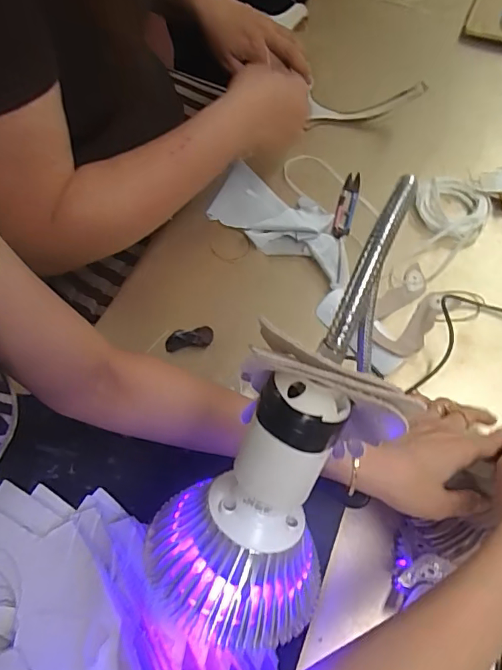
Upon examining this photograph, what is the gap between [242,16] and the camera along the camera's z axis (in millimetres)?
624

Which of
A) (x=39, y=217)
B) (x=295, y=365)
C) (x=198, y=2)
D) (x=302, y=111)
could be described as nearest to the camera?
(x=295, y=365)

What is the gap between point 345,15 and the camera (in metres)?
0.724

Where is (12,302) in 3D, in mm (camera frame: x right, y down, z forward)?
(-147, -20, 297)

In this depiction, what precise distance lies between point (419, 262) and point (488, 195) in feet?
0.391

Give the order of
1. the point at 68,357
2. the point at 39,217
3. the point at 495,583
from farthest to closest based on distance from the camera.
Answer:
the point at 39,217, the point at 68,357, the point at 495,583

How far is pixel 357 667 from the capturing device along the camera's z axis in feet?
0.743

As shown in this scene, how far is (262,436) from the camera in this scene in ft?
0.649

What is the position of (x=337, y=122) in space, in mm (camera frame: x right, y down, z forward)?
(112, -274, 626)

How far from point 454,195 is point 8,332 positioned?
0.500 m

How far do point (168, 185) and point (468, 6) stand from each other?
575mm

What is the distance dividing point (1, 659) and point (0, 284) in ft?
0.884

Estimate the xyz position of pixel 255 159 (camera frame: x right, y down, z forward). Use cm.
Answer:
(0.6, -21.9, 60.4)

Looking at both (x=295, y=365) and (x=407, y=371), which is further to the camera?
(x=407, y=371)

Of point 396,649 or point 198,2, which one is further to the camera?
point 198,2

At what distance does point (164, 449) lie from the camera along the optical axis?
1.423 feet

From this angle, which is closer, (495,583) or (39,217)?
(495,583)

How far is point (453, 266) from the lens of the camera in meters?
0.530

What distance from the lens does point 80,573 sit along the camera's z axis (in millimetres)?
356

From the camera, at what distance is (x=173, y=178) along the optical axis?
1.486 ft

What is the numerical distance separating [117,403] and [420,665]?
260mm

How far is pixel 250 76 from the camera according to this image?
1.532ft

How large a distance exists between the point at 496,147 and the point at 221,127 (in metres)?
0.355
